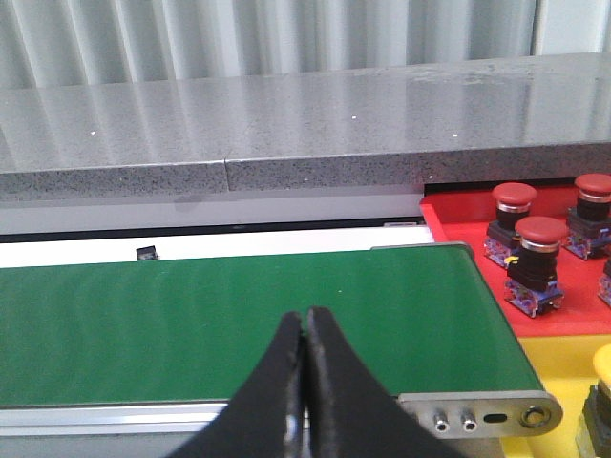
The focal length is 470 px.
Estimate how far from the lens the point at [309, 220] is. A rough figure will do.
586 millimetres
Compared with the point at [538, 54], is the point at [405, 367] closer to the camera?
Yes
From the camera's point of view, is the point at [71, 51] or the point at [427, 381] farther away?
The point at [71, 51]
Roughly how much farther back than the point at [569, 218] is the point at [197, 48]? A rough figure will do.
523 millimetres
